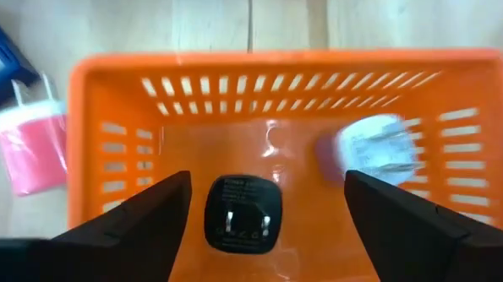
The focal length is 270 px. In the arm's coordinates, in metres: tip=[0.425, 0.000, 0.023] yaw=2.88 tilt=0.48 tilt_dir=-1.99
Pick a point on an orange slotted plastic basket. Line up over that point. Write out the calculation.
Orange slotted plastic basket: pixel (277, 147)
Where the gripper would land: (260, 177)
Offset right in the picture ≈ 0.008 m
Offset up in the picture ≈ 0.016 m
Picture right, in the arm's axes = (cos(yaw), sin(yaw)) = (cos(2.88), sin(2.88)) = (-0.966, 0.259)
Picture up, in the arm's axes = (-sin(yaw), cos(yaw)) = (-0.259, -0.966)
Move = offset right * picture right + offset up * picture up = 0.008 * (-0.966, 0.259) + 0.016 * (-0.259, -0.966) = (-0.012, -0.013) m
New position = tip + move = (0.425, 0.000) + (-0.012, -0.013) = (0.413, -0.013) m
Distance to move = sqrt((-0.012)^2 + (-0.013)^2) = 0.018 m
Lined up before the move (within 0.02 m)? 0.018 < 0.02, so yes
